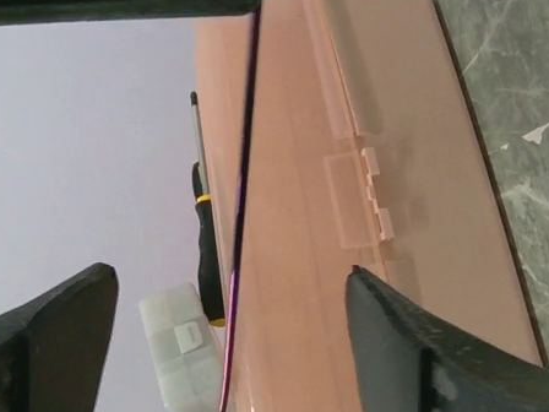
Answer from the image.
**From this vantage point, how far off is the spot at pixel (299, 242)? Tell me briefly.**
That's 36.9 cm.

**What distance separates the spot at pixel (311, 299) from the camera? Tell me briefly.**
It's roughly 35.7 cm from the lens.

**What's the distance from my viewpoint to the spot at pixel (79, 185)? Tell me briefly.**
Roughly 60.1 cm from the viewpoint.

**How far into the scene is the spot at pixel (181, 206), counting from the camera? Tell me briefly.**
It's about 60.8 cm away.

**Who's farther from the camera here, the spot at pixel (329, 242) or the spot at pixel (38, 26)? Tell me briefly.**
The spot at pixel (38, 26) is more distant.

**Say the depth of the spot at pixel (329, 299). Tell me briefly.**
The camera is 35.6 cm from the spot at pixel (329, 299).

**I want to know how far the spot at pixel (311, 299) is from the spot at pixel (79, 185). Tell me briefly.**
About 36.1 cm, straight-line.

